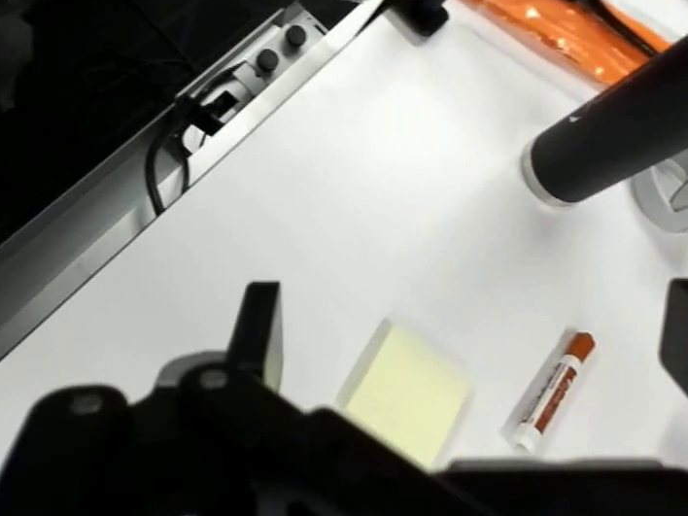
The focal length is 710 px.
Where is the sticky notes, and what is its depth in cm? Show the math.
Location: (408, 394)
Edge pixels: (359, 359), (461, 424)
Span in the image = sqrt((461 - 359)^2 + (424 - 359)^2) = 121 px
True span ≈ 8.9 cm
Depth = focal length * true span / span in the image = 710 * 8.9 / 121 = 52.2 cm
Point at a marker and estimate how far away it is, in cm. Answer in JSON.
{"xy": [555, 389], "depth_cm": 54.9}
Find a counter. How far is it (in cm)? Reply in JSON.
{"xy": [348, 225], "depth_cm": 54.7}
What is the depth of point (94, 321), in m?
0.461
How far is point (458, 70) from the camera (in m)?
0.634
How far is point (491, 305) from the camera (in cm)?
57.0
